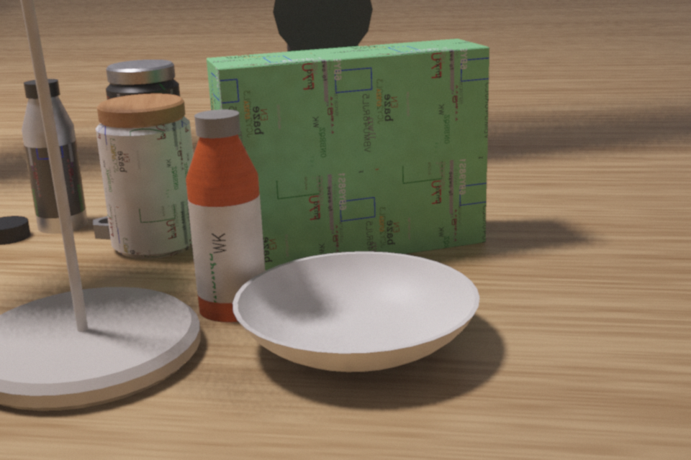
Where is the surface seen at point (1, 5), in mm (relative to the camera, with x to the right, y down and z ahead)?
(-1394, -912, 3498)

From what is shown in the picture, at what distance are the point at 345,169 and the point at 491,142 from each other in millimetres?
433

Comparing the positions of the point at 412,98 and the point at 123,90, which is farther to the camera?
the point at 123,90

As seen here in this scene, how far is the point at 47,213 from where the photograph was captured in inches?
31.29

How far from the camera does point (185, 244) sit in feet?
2.413

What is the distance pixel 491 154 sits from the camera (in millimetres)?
1013

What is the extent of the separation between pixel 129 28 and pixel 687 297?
2153 millimetres

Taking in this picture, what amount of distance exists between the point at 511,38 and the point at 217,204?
1543 millimetres

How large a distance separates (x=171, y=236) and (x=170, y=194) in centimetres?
3.7

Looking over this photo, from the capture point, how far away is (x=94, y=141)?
114.8 centimetres

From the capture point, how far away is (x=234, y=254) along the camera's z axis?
59.1 cm

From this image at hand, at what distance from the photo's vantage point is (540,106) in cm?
126.0

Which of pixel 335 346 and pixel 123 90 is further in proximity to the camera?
pixel 123 90

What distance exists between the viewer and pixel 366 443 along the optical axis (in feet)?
1.511

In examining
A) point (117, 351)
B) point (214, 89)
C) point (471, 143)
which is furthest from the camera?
point (471, 143)

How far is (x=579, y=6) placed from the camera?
264.0 centimetres

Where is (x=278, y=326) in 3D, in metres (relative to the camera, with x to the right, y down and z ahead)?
(-0.045, 0.065, 0.578)
